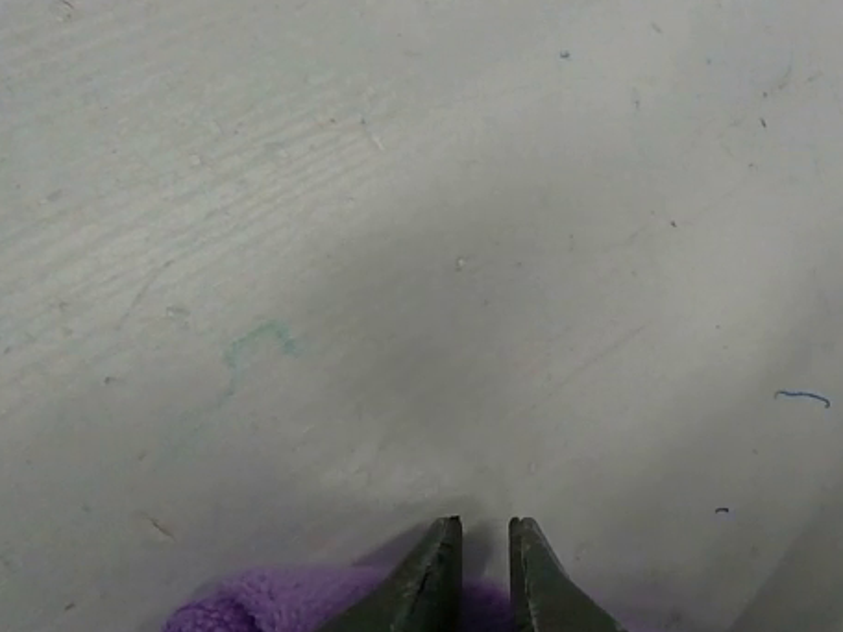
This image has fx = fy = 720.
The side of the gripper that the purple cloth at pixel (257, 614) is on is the left.
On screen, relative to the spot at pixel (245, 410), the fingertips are lower.
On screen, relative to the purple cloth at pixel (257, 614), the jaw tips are higher.
